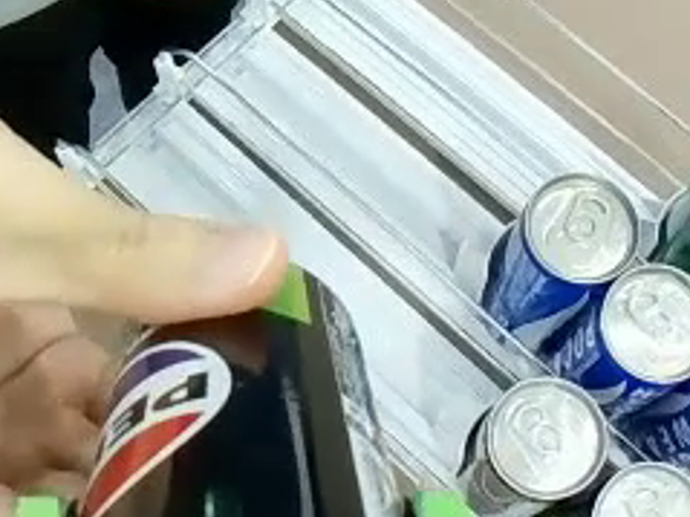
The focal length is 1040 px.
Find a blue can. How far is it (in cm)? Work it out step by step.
Pixel: (573, 241)
Edges: (520, 217), (596, 293)
Span in pixels = √((596 − 520)² + (293 − 217)²) = 107 px
Actual span ≈ 4.6 cm
Depth = focal length × actual span ÷ span in pixels = 1040 × 4.6 ÷ 107 = 44.7 cm
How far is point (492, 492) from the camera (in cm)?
45.1
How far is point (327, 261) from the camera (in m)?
0.571
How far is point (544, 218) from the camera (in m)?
0.433
